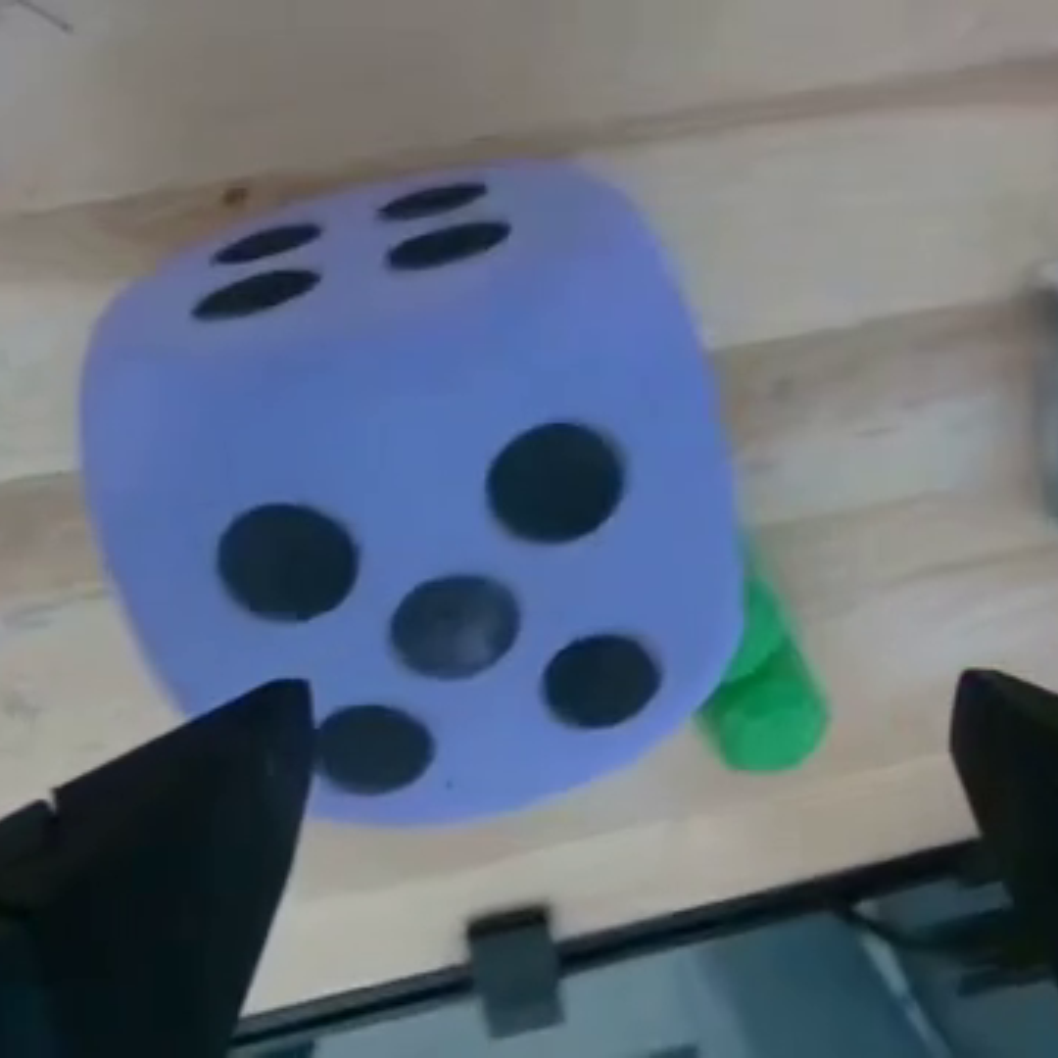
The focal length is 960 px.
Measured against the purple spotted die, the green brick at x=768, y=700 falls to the right in the image.
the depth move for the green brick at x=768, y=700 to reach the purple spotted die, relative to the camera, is closer
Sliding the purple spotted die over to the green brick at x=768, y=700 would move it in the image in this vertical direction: down.
